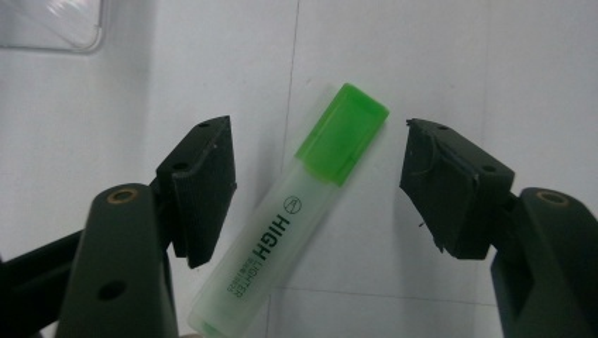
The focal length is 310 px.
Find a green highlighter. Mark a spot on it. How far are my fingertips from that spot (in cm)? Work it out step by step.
Where the fingertips would meet: at (312, 155), depth: about 10.8 cm
Green highlighter: at (255, 264), depth: about 12.3 cm
Ahead = object depth - fingertip depth = 12.3 - 10.8 = 1.5 cm
Right of the fingertips: about -2.2 cm
Down from the fingertips: about 4.3 cm
Total distance = sqrt(ahead^2 + right^2 + down^2) = sqrt(1.5^2 + (-2.2)^2 + 4.3^2) = 5.1 cm
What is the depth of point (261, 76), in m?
0.14
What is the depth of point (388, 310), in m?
0.14
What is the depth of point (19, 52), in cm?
14.1
